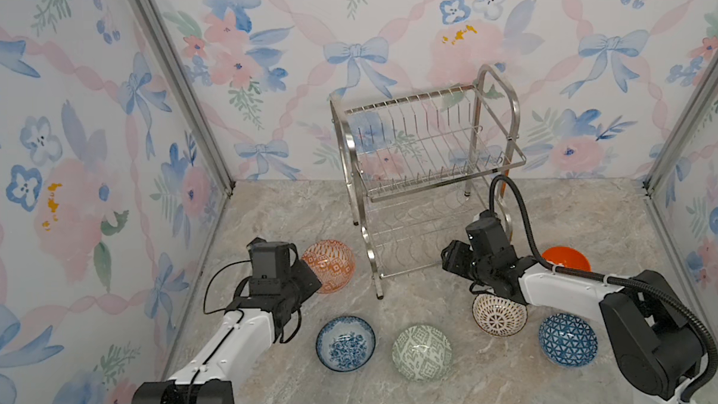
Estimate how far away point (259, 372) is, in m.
0.899
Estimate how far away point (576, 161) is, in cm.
121.1
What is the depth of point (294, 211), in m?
1.164
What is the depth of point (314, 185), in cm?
122.7
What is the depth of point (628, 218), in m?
1.151
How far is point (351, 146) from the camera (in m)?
0.752
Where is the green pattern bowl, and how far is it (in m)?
(426, 359), 0.905 m
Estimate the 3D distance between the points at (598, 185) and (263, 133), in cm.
90.5
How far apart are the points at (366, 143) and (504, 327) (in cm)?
58.0
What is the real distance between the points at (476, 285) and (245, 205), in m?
0.677
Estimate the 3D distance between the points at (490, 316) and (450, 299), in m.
0.097
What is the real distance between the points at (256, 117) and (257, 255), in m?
0.537
